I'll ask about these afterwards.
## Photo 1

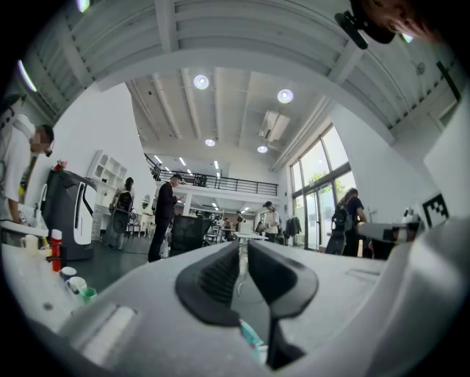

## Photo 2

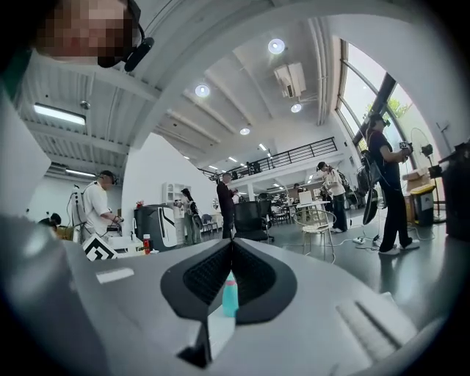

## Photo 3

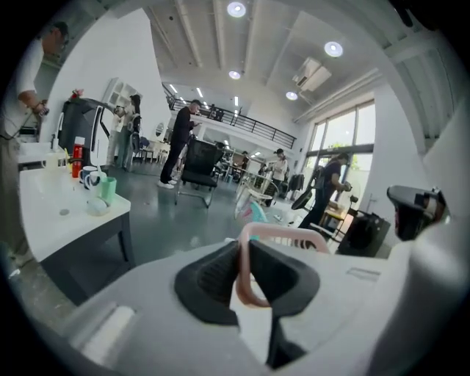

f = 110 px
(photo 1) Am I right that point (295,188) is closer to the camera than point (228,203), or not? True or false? True
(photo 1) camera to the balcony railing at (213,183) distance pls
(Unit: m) 6.22 m
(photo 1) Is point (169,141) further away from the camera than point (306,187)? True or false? True
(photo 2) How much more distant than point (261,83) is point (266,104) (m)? 1.04 m
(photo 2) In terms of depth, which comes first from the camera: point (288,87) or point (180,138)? Point (288,87)
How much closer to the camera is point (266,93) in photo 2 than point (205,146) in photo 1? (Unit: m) 2.43 m
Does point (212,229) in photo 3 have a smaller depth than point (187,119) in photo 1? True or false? True
